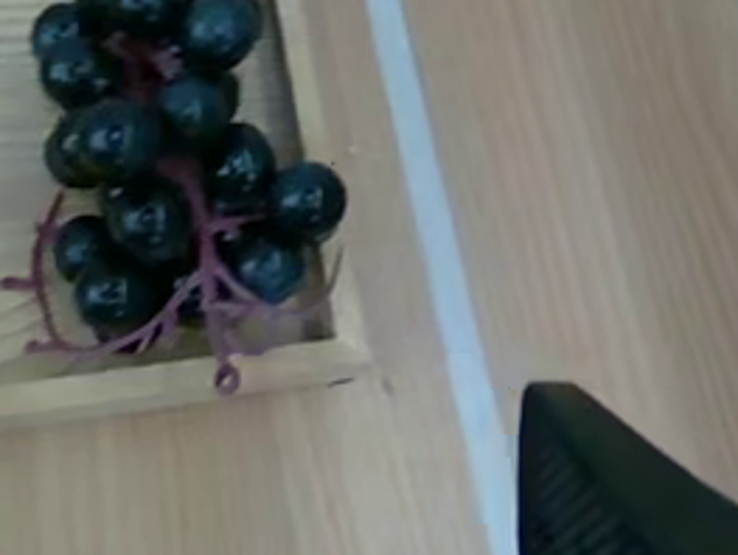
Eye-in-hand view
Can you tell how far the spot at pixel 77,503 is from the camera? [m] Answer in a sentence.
Relative to the camera, the spot at pixel 77,503 sits at a depth of 0.310 m.
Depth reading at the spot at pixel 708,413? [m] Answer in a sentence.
In this image, the depth of the spot at pixel 708,413 is roughly 0.361 m.
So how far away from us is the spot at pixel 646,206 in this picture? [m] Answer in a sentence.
Along the camera's viewing axis, the spot at pixel 646,206 is 0.375 m out.
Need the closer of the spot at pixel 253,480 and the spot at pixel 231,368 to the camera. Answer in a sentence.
Of the spot at pixel 253,480 and the spot at pixel 231,368, the one in front from the camera's view is the spot at pixel 231,368.
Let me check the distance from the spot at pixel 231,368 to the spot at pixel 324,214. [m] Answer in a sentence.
The Euclidean distance from the spot at pixel 231,368 to the spot at pixel 324,214 measures 0.045 m.
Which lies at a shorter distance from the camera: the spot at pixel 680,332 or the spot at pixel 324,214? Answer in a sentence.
Comparing the spot at pixel 680,332 and the spot at pixel 324,214, the smaller distance from the camera belongs to the spot at pixel 324,214.
